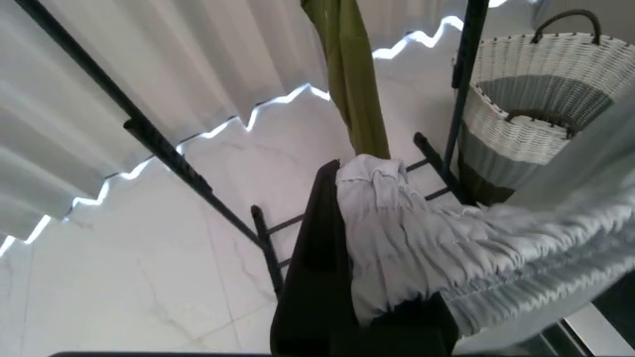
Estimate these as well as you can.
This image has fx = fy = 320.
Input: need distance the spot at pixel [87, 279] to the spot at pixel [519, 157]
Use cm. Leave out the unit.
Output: 157.1
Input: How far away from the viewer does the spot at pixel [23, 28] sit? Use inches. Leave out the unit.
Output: 35.8
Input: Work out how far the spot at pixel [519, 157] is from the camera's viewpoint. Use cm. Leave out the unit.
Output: 81.6
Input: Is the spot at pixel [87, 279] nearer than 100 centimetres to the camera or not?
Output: No.
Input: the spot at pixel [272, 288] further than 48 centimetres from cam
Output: Yes.
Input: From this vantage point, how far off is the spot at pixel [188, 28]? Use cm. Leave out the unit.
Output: 108.8
